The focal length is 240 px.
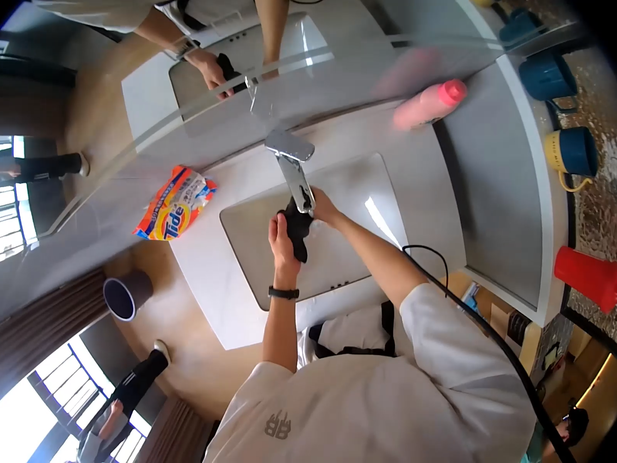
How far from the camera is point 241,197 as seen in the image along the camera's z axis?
57.5 centimetres

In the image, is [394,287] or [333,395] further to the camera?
[394,287]

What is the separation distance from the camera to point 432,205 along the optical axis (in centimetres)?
56.5

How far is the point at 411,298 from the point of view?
0.334m

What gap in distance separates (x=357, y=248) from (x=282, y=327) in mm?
216

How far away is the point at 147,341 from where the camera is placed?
1458 mm

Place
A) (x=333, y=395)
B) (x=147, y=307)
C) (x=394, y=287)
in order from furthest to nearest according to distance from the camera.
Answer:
1. (x=147, y=307)
2. (x=394, y=287)
3. (x=333, y=395)

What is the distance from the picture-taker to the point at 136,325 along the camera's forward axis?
4.666 feet

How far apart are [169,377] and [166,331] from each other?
1.771ft

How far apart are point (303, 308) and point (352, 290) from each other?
0.473 ft

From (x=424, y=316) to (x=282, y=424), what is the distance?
0.850 ft

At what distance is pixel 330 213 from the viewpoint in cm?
55.7

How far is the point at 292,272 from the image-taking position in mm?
488

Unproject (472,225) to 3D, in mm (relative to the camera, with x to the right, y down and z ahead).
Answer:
(471, -24, 562)

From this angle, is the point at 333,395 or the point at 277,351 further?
the point at 277,351

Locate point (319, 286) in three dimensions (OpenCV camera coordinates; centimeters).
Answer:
(3.6, 17.5, 74.0)

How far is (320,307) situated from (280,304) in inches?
7.40

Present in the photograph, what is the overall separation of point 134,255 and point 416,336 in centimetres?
176.0

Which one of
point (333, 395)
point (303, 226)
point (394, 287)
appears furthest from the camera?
point (303, 226)

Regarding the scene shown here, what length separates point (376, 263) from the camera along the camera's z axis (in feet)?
1.459

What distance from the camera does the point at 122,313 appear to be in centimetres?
118.4

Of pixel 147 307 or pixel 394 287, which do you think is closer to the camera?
pixel 394 287

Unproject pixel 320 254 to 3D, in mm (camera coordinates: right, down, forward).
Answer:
(39, 71, 748)
